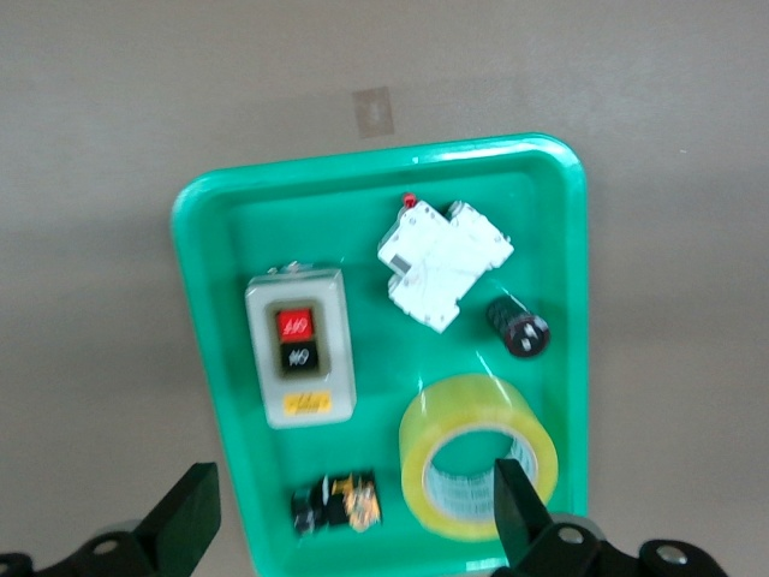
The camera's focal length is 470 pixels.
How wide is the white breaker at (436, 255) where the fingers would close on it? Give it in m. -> 0.076 m.
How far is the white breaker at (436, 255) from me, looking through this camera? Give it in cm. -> 29.5 cm.
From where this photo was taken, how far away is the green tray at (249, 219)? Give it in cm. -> 31.8 cm.
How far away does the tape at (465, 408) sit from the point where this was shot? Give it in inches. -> 12.4 in.
